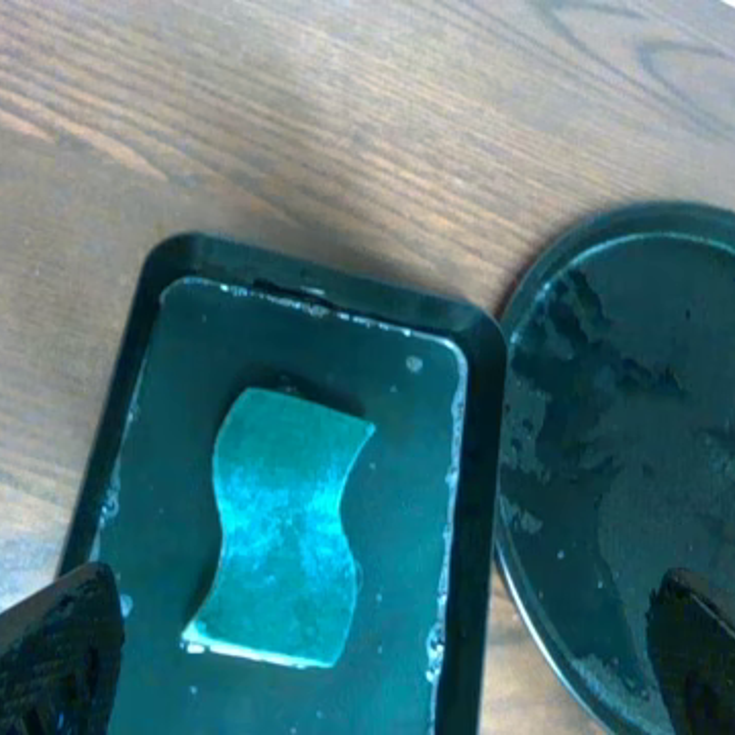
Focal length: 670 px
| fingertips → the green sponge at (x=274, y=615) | 213 mm |
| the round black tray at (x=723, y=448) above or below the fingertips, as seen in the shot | above |
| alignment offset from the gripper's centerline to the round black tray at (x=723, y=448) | right by 215 mm, down by 160 mm |
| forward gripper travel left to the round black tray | 288 mm |
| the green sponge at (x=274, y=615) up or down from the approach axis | down |
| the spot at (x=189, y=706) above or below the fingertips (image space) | below |
